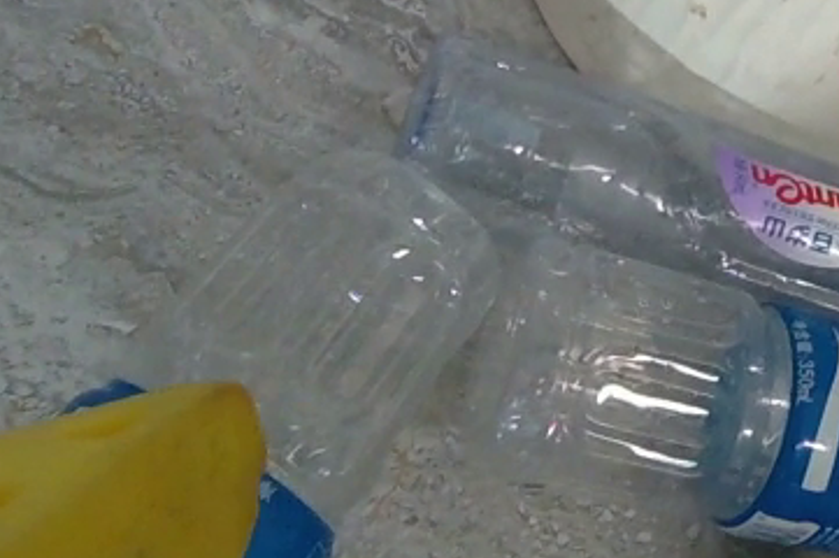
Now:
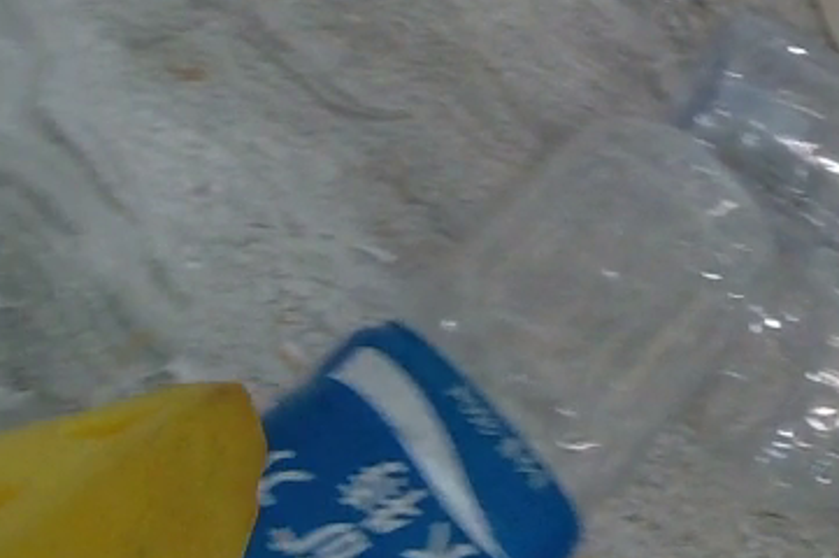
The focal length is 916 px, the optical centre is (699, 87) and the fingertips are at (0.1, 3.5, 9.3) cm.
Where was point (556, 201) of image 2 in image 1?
[268, 239]
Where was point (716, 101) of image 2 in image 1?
[430, 123]
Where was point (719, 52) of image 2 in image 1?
[431, 78]
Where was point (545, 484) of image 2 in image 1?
[272, 494]
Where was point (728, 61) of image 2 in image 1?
[437, 85]
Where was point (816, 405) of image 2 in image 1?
[540, 376]
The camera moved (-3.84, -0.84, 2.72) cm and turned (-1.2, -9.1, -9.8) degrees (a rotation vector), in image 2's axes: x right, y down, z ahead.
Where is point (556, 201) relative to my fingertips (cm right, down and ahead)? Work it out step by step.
Match in image 1: (268, 239)
Lens distortion: small
Corrected for the turn = (268, 239) rotated by (1.2, 9.1, 9.8) degrees = (419, 152)
Parallax in x = 419 - 556 = -137 px
Pixels from centre = 419 - 699 = -280 px
Depth = (focal length * move right - pixels from centre * move ahead) / parallax = (916 * (-3.84) - (-280) * 2.72) / (-137) = (-3517.44 - (-761.6)) / (-137) = -2755.84 / (-137) = 20.1 cm
Right of the camera = (x - centre x) * depth / focal length = (556 - 699) * 20.1 / 916 = -3.1 cm
Down from the camera = (y - centre y) * depth / focal length = (201 - 87) * 20.1 / 916 = 2.5 cm
From the fingertips = (right, down, depth) - fingertips = (-3.1, 2.5, 20.1) - (0.1, 3.5, 9.3) = (-3.2, -1.0, 10.8) cm
Is that point where the fingertips would close? no
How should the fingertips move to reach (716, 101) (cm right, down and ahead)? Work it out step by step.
Match in image 1: (430, 123)
Lens distortion: small
Corrected for the turn = (430, 123) rotated by (1.2, 9.1, 9.8) degrees = (581, 70)
Parallax in x = 581 - 716 = -135 px
Pixels from centre = 581 - 699 = -118 px
Depth = (focal length * move right - pixels from centre * move ahead) / parallax = (916 * (-3.84) - (-118) * 2.72) / (-135) = (-3517.44 - (-320.96)) / (-135) = -3196.48 / (-135) = 23.7 cm
Right of the camera = (x - centre x) * depth / focal length = (716 - 699) * 23.7 / 916 = 0.4 cm
Down from the camera = (y - centre y) * depth / focal length = (101 - 87) * 23.7 / 916 = 0.4 cm
From the fingertips = (right, down, depth) - fingertips = (0.4, 0.4, 23.7) - (0.1, 3.5, 9.3) = (0.3, -3.1, 14.4) cm
Is that point where the fingertips would close? no
